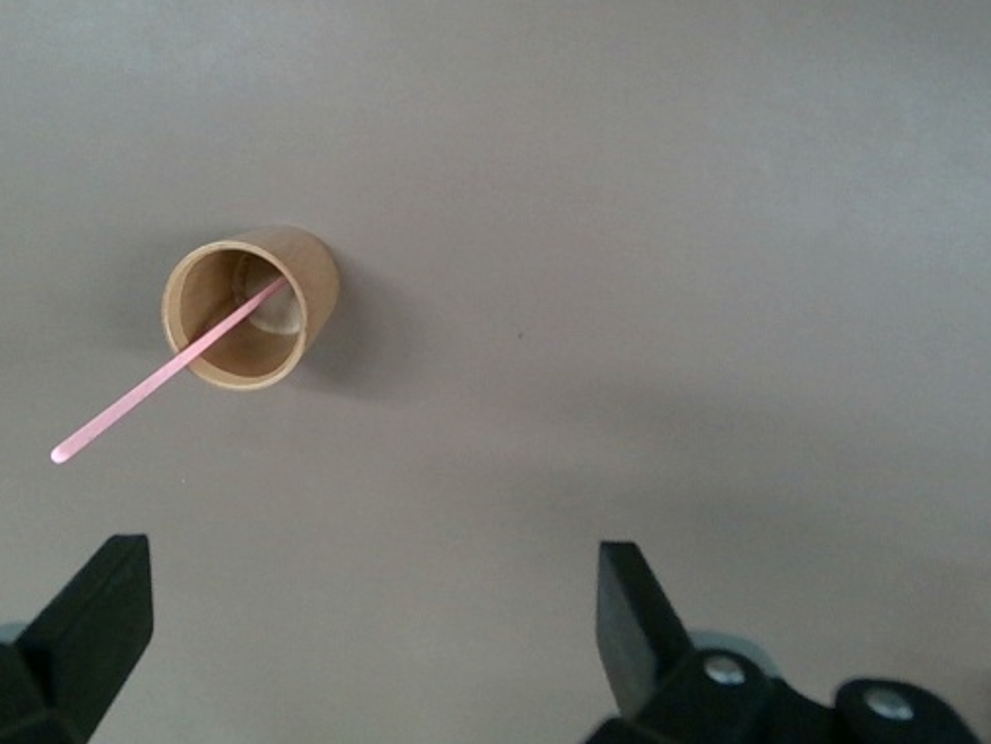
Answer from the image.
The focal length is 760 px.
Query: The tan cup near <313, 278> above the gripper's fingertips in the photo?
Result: yes
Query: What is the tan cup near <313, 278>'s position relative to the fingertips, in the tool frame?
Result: left by 5.6 cm / up by 2.7 cm / forward by 29.4 cm
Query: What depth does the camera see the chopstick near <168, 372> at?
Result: 40.4 cm
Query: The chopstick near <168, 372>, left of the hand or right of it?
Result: left
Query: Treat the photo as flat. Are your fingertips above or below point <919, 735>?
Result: above
